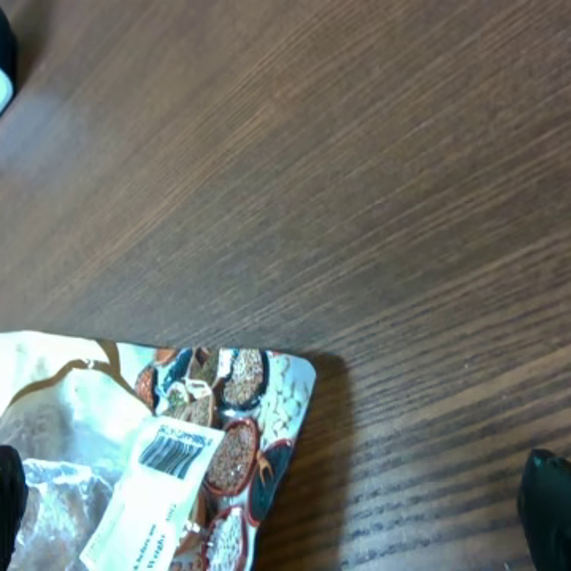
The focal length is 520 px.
<question>Does the extended centerline of the gripper come within 1 inch of the white label near (135,540)?</question>
<answer>no</answer>
<question>Distance from the jaw tips to the white label near (135,540) along the approach axis? Answer in inches. Just the number.</question>
<answer>1.2</answer>
